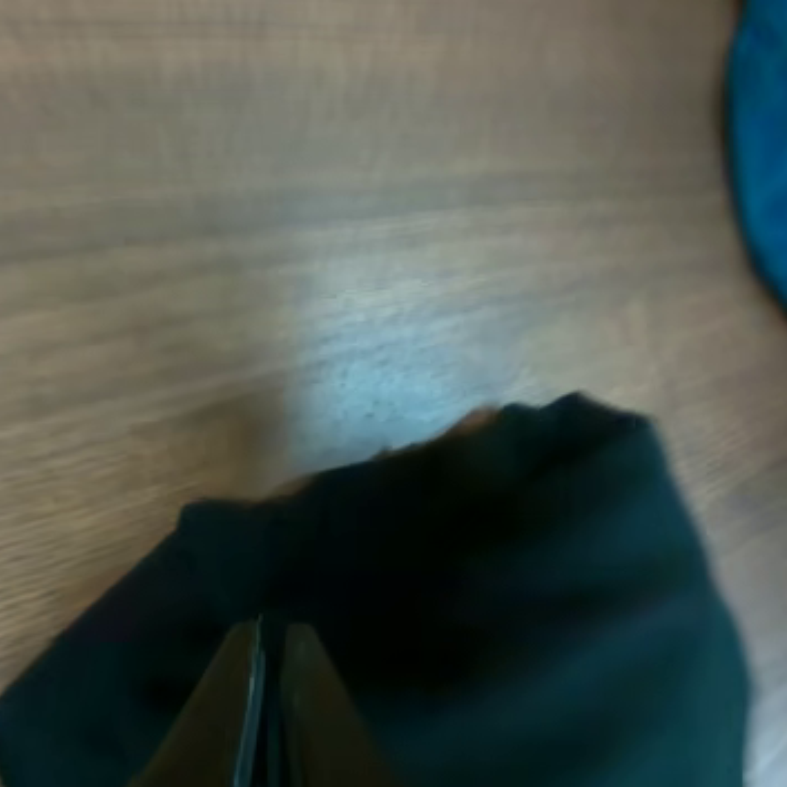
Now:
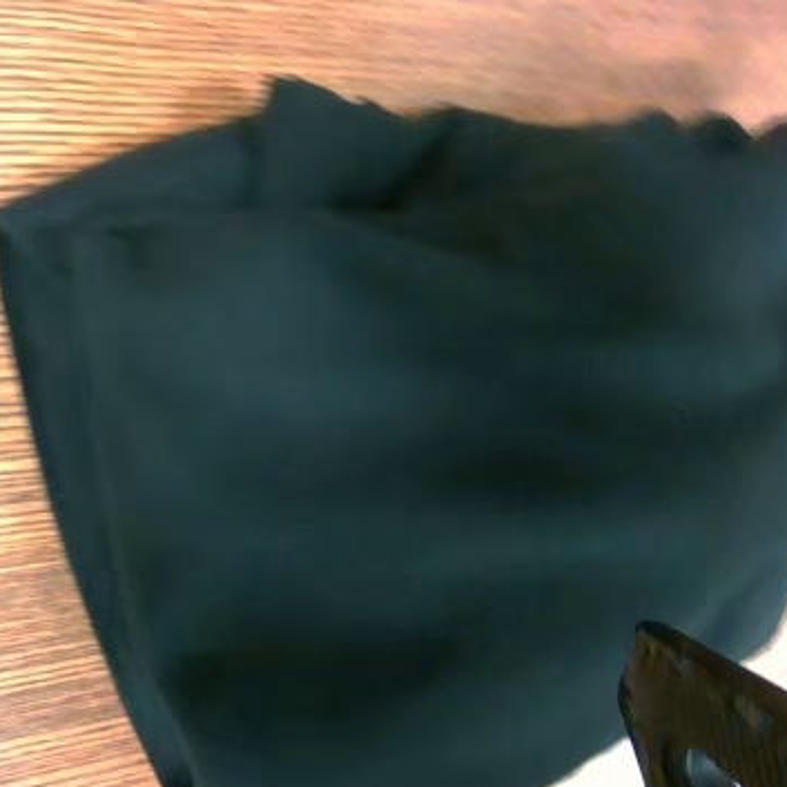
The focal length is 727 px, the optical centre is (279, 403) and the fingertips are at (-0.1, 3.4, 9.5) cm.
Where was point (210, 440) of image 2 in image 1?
out of view
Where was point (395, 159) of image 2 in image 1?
[299, 540]
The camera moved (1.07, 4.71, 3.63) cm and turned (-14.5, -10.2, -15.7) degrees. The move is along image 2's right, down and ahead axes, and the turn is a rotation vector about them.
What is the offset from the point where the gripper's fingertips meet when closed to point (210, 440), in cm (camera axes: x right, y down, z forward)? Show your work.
In image 1: out of view, so can't triangulate
Depth by eye ≈ 15.4 cm
Right of the camera = (x - centre x) × depth / focal length = (210 - 279) × 15.4 / 727 = -1.5 cm
Down from the camera = (y - centre y) × depth / focal length = (440 - 403) × 15.4 / 727 = 0.8 cm
Offset = (right, down, depth) - fingertips = (-1.5, 0.8, 15.4) - (-0.1, 3.4, 9.5) = (-1.4, -2.6, 5.9) cm
Between the fingers? no
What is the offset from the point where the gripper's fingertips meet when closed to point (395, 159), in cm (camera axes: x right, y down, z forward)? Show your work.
In image 1: (299, 540)
Lens distortion: small
With the camera's turn undone = (299, 540) rotated by (14.5, 10.2, 15.7) degrees = (415, 375)
Disparity in y = 375 - 159 = 216 px
Pixels from centre = 375 - 403 = -28 px
Depth = (focal length × move down - pixels from centre × move ahead) / disparity = (727 × 4.71 - (-28) × 3.63) / 216 = (3424.17 - (-101.64)) / 216 = 3525.81 / 216 = 16.3 cm
Right of the camera = (x - centre x) × depth / focal length = (395 - 279) × 16.3 / 727 = 2.6 cm
Down from the camera = (y - centre y) × depth / focal length = (159 - 403) × 16.3 / 727 = -5.5 cm
Offset = (right, down, depth) - fingertips = (2.6, -5.5, 16.3) - (-0.1, 3.4, 9.5) = (2.7, -8.9, 6.8) cm
Between the fingers? no
